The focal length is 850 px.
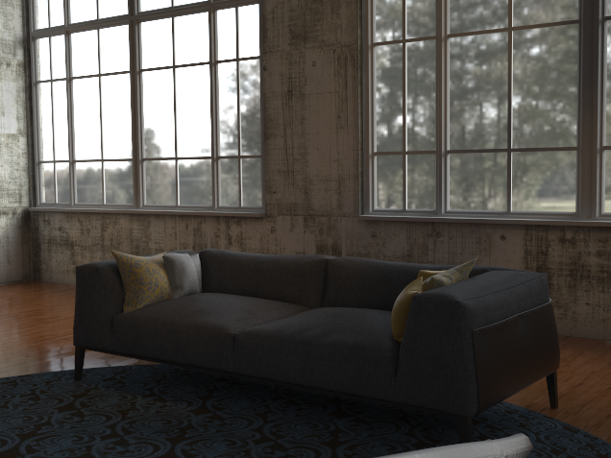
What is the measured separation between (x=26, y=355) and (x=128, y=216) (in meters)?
3.62

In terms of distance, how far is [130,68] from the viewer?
32.6ft

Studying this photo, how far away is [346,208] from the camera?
27.5 feet

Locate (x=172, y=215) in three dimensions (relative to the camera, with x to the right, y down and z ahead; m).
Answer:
(-1.52, -0.15, 9.67)

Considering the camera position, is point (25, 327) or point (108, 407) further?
point (25, 327)

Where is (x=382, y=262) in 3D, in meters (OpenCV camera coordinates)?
(0.50, 0.22, 5.54)

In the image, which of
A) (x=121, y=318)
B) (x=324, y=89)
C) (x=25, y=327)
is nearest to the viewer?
(x=121, y=318)

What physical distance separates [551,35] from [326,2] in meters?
2.23

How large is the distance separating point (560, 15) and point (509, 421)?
3794 mm

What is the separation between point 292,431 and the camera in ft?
15.4

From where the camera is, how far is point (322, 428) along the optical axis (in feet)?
15.6

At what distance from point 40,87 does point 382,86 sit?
16.4 feet

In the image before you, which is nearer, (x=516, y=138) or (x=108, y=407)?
(x=108, y=407)

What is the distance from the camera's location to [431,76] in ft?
25.8

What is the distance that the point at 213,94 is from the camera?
9.26m

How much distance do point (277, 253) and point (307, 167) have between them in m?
0.97

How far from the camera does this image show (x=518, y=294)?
470 cm

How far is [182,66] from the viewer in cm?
952

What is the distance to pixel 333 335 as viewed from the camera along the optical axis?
470cm

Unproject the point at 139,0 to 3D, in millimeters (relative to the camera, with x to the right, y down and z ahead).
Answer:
(-1926, -2657, 9810)

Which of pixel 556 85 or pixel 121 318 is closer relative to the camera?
pixel 121 318

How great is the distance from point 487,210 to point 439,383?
375 centimetres

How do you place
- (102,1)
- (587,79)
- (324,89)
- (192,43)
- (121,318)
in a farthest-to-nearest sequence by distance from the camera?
(102,1) → (192,43) → (324,89) → (587,79) → (121,318)
